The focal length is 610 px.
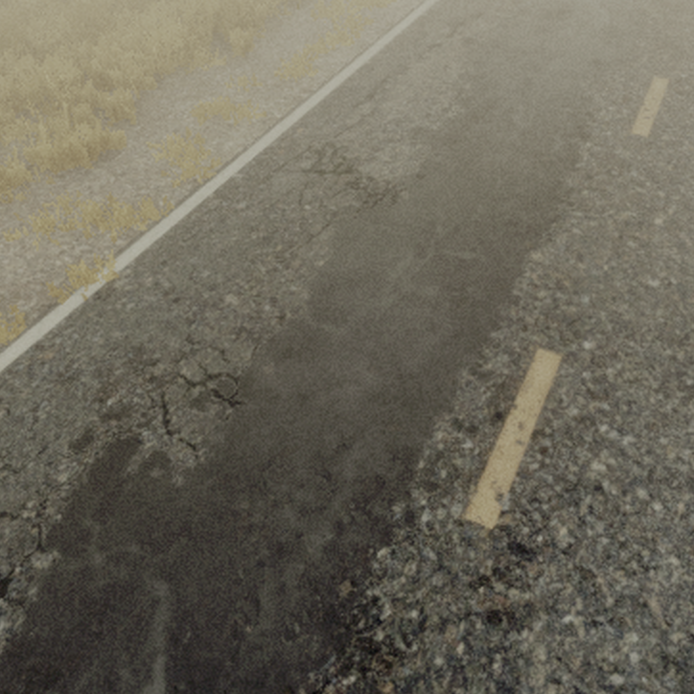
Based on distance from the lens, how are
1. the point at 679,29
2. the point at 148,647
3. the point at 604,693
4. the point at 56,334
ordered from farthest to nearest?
the point at 679,29 > the point at 56,334 > the point at 148,647 > the point at 604,693

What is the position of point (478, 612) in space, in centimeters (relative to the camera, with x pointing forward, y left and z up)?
(317, -69, -139)

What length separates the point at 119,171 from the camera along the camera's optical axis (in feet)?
22.1

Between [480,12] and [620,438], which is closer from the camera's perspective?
[620,438]

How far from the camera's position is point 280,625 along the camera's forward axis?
314 cm

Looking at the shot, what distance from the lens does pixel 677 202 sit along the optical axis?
5.67 metres

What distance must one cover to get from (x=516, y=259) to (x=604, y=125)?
2.63 m

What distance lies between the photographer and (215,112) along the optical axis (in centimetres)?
752

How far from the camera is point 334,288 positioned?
4.97 meters

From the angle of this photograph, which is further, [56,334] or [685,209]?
[685,209]

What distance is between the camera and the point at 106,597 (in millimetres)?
3285

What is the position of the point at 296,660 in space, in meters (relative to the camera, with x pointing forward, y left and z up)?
(3.03, 0.25, -1.57)

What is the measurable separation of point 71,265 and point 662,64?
7.28 metres

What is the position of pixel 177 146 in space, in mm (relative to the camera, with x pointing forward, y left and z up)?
(6836, 1872, 2206)

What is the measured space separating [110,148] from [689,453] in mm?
6515

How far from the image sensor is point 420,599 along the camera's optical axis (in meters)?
3.22

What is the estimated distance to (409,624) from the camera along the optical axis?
3.13 m

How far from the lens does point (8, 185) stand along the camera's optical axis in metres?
6.51

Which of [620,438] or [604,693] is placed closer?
[604,693]

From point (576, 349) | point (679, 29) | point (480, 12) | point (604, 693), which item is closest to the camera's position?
point (604, 693)

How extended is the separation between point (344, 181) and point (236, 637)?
4363 mm

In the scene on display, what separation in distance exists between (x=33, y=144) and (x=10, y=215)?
0.96 meters

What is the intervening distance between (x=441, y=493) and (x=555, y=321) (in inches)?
69.4
